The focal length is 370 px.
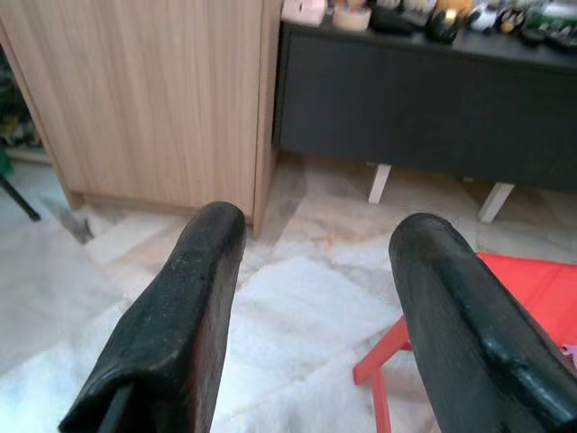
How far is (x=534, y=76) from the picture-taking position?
2.853ft

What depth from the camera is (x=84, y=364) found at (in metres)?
0.77

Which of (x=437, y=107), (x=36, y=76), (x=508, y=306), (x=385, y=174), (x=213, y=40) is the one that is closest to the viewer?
(x=508, y=306)

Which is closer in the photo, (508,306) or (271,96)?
(508,306)

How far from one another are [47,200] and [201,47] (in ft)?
2.47

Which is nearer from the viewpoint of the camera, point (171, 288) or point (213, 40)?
point (171, 288)

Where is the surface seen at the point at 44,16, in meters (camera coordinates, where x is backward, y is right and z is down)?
(-0.728, -0.497, -0.407)

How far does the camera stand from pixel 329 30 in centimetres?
85.1

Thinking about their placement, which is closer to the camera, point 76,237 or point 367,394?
point 367,394

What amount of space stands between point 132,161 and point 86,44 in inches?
11.47

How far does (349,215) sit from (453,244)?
115.3 centimetres

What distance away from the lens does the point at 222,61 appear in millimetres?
752

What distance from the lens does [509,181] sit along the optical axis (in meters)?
1.06

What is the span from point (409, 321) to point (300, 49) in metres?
0.90

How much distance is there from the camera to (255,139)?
0.87 meters

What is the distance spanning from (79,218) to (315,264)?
712 mm

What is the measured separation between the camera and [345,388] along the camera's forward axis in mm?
791

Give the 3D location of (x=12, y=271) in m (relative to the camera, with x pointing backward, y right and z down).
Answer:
(-0.918, -0.710, 0.138)

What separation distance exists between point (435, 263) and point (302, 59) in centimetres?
90.9

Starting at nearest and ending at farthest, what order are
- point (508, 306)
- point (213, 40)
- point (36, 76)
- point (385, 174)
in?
point (508, 306) → point (213, 40) → point (36, 76) → point (385, 174)

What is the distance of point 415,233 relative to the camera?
9.6cm

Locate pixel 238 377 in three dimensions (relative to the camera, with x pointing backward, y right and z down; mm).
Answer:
(-785, -112, 349)

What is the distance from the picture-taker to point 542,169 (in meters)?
1.02
